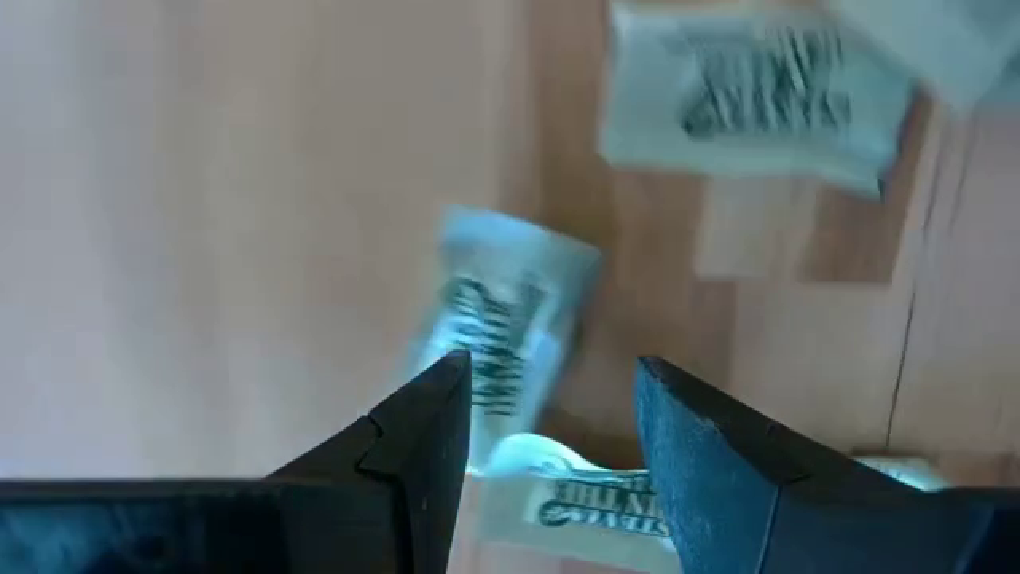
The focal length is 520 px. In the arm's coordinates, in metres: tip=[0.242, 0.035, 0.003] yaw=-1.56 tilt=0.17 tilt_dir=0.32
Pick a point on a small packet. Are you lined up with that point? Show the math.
Small packet: at (518, 268)
Going straight down, the gripper lands at: (559, 363)
Error right in the picture ≈ -0.009 m
Error up in the picture ≈ 0.023 m
Picture right, in the arm's axes = (cos(yaw), sin(yaw)) = (cos(-1.56), sin(-1.56)) = (0.011, -1.000)
Picture up, in the arm's axes = (-sin(yaw), cos(yaw)) = (1.000, 0.011)
Move = error right × picture right + error up × picture up = -0.009 × (0.011, -1.000) + 0.023 × (1.000, 0.011) = (0.023, 0.009) m
New position = tip + move = (0.242, 0.035) + (0.023, 0.009) = (0.265, 0.044) m
Distance to move = √(0.023² + 0.009²) = 0.025 m
Lined up (within 0.02 m)? 0.025 ≥ 0.02, so no
